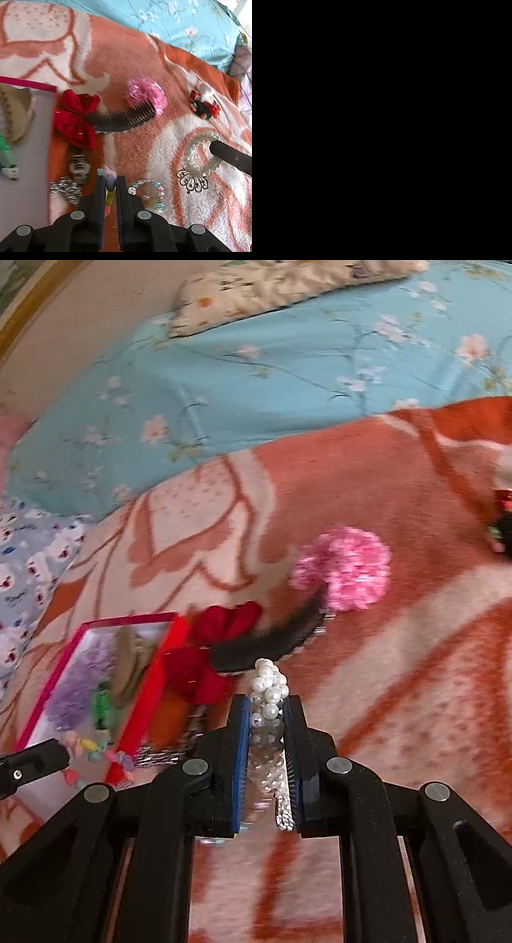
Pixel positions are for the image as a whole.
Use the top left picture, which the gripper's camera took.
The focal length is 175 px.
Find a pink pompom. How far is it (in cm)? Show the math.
Pixel: (146, 93)
Edge pixels: (127, 87), (167, 102)
Size in the image = sqrt((167 - 127)^2 + (102 - 87)^2) = 43 px
Real size ≈ 8.8 cm
Depth = focal length * real size / size in the image = 175 * 8.8 / 43 = 35.8 cm
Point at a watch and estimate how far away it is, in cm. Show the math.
Pixel: (80, 167)
Edge pixels: (69, 166), (89, 172)
Size in the image = sqrt((89 - 69)^2 + (172 - 166)^2) = 21 px
Real size ≈ 3.1 cm
Depth = focal length * real size / size in the image = 175 * 3.1 / 21 = 25.8 cm
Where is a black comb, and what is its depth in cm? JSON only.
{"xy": [121, 119], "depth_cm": 31.4}
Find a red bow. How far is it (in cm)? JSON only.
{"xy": [77, 117], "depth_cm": 28.8}
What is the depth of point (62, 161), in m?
0.251
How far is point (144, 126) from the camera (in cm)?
32.9
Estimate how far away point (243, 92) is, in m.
0.665
